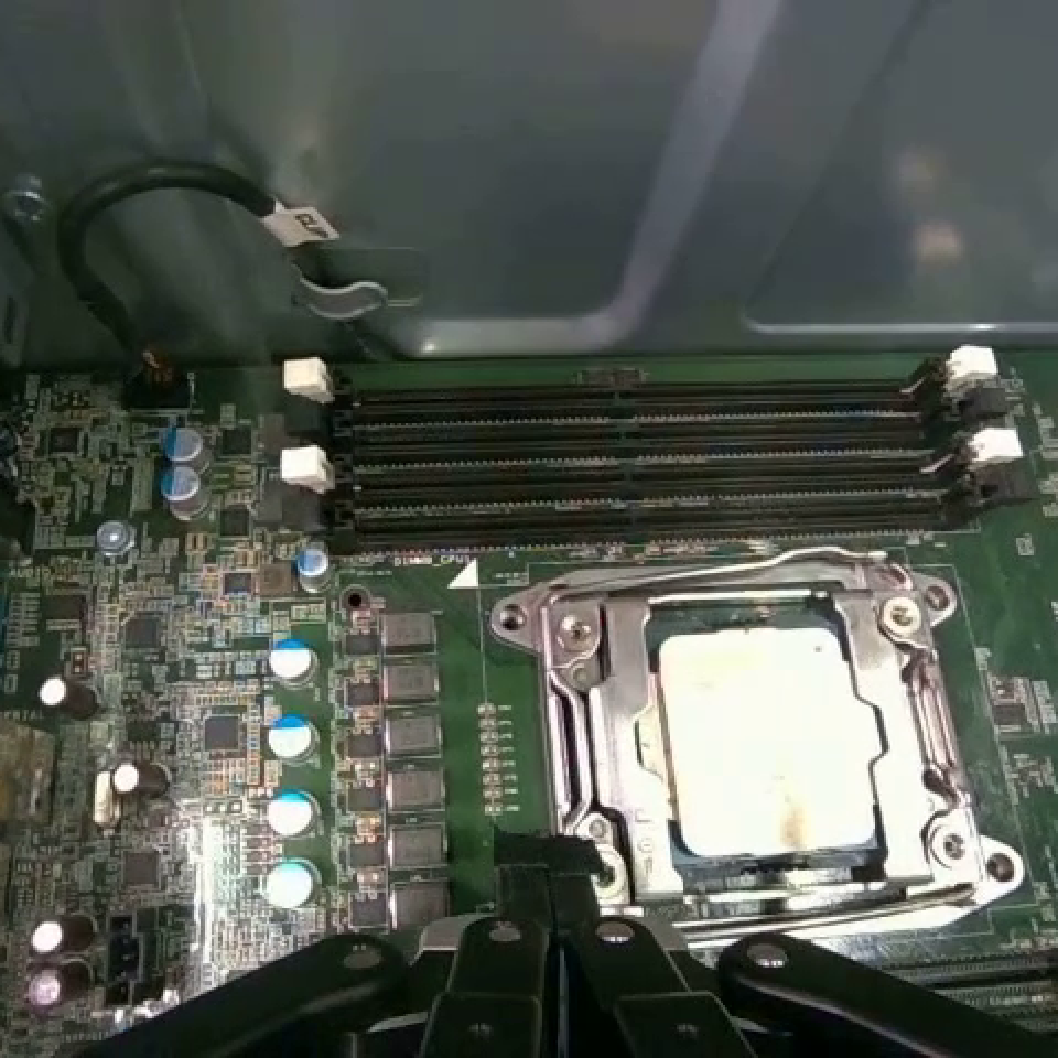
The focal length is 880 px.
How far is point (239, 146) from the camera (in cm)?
14.7
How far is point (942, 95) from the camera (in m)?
0.143
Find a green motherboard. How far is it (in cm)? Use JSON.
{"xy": [144, 664], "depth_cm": 17.6}
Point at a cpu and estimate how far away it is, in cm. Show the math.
Location: (763, 739)
Endpoints: (762, 627), (786, 852)
Size in the image = sqrt((786 - 762)^2 + (852 - 627)^2) = 226 px
Actual size ≈ 4.4 cm
Depth = focal length * actual size / size in the image = 880 * 4.4 / 226 = 17.1 cm
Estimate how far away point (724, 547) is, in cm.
19.3
